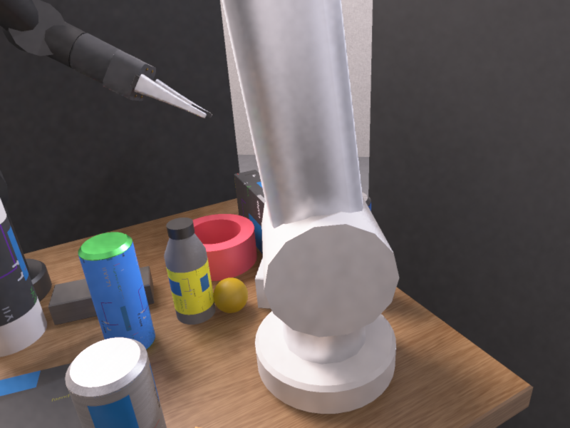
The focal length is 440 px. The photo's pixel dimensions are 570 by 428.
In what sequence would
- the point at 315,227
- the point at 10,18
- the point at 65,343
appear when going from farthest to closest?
the point at 10,18, the point at 65,343, the point at 315,227

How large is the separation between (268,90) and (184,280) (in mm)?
275

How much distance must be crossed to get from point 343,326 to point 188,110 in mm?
415

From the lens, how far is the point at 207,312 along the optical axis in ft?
1.760

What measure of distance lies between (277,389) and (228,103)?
690 mm

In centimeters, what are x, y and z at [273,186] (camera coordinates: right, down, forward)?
(-0.9, -2.2, 35.1)

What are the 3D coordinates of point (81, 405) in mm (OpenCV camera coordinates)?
(-130, 123, 283)

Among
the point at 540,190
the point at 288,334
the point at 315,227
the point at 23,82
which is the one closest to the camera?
the point at 315,227

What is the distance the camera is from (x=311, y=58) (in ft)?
0.979

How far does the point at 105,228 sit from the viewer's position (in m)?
0.934

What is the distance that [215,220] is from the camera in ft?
2.228

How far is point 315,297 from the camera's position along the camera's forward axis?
14.22 inches

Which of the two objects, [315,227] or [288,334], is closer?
[315,227]

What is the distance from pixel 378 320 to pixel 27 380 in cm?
36.8

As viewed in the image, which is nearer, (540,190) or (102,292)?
(102,292)

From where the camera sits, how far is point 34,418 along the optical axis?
41.1cm

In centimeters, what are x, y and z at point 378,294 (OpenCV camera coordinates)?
(7.7, 6.7, 36.4)

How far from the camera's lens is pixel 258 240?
0.670 m

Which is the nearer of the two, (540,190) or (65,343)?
(65,343)

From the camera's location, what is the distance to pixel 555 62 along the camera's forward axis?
58.9cm

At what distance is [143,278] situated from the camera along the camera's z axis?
57.6 centimetres

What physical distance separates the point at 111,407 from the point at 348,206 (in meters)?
0.219

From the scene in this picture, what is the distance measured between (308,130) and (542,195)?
49.6cm
